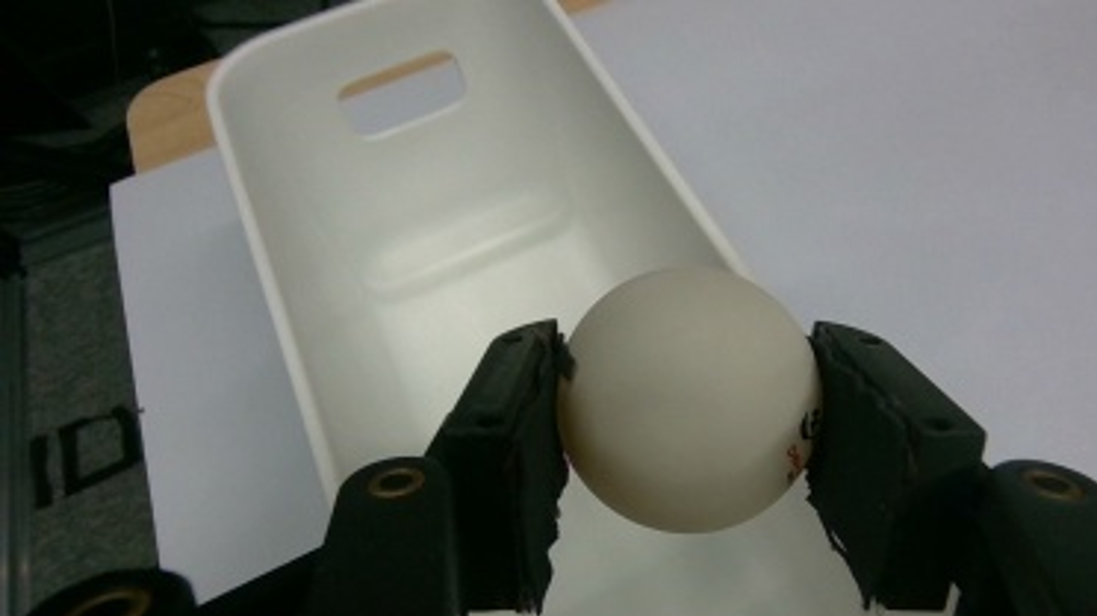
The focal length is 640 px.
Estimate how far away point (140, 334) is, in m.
0.254
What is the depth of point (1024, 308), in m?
0.234
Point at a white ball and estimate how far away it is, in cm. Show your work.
Location: (682, 417)
Endpoints: (558, 400), (818, 400)
Span in pixels = 818 − 558 = 260 px
Physical span ≈ 3.7 cm
Distance from the camera = focal length × physical span ÷ span in pixels = 640 × 3.7 ÷ 260 = 9.1 cm
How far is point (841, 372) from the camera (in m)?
0.087
